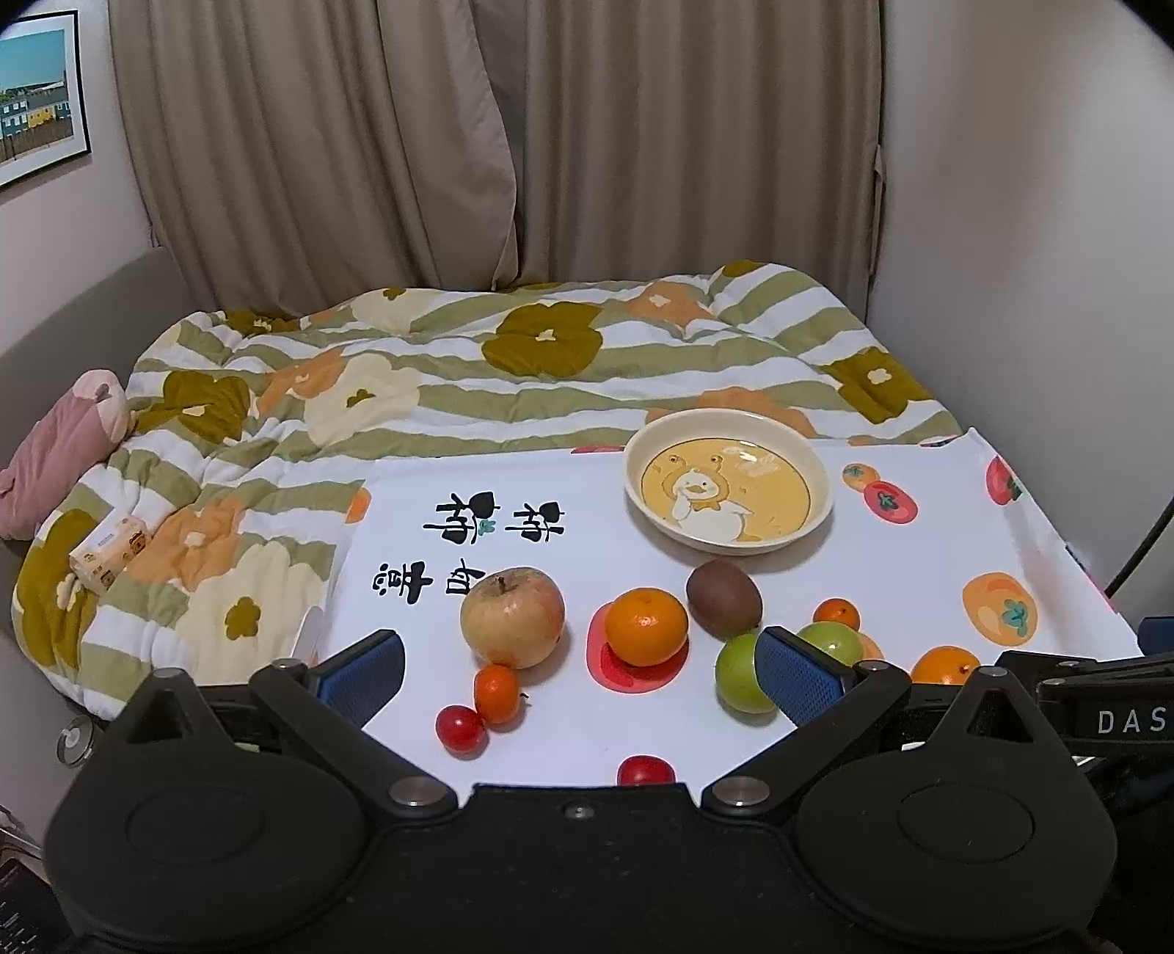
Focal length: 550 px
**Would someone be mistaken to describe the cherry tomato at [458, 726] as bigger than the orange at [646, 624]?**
yes

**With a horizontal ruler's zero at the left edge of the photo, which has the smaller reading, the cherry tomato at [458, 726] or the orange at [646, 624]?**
the cherry tomato

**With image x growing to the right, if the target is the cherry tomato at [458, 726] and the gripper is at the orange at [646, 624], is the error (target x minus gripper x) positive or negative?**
negative

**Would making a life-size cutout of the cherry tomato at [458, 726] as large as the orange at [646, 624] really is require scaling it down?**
no

